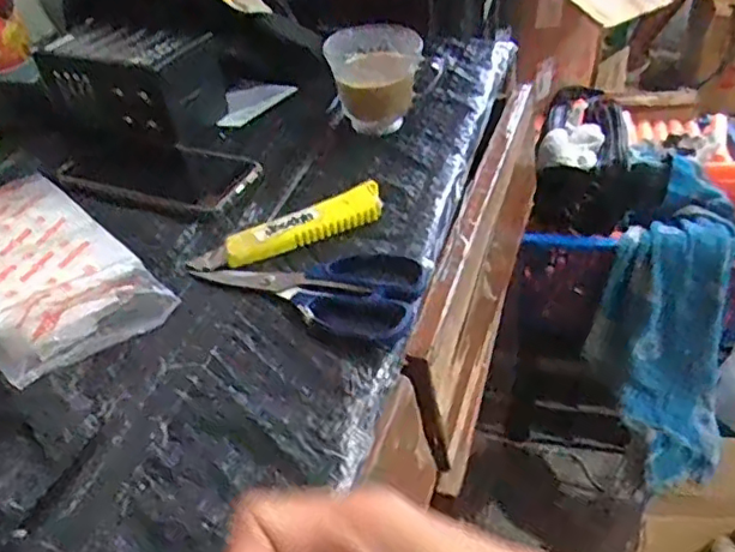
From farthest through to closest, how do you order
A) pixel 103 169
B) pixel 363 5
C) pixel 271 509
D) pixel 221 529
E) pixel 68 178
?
pixel 363 5 → pixel 103 169 → pixel 68 178 → pixel 221 529 → pixel 271 509

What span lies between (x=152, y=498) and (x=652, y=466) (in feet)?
2.695

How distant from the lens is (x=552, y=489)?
124.8 cm

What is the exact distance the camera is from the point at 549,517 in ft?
4.101

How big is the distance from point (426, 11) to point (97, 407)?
0.634 meters

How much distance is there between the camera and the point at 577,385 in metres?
1.155

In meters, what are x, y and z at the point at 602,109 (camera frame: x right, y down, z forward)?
(0.372, -0.263, 1.074)

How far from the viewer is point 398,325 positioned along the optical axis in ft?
1.416

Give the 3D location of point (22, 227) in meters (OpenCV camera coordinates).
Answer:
(-0.271, -0.038, 0.532)

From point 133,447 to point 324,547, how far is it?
198 millimetres

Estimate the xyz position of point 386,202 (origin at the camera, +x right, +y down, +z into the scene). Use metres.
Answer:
(0.015, -0.059, 0.543)

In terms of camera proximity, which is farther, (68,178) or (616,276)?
(616,276)

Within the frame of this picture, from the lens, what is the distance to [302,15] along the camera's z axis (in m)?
0.901

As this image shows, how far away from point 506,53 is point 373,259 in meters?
0.388

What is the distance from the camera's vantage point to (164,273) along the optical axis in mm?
491

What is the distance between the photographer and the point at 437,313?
1.619 feet

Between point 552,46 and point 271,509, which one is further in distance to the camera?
point 552,46

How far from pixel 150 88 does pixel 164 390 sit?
1.016 ft

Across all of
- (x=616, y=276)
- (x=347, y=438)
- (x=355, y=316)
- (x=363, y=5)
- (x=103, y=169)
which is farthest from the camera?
(x=616, y=276)

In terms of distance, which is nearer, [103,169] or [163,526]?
[163,526]

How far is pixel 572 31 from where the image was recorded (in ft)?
4.265

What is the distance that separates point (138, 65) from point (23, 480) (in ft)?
1.219

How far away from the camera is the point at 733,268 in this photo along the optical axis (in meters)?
0.912
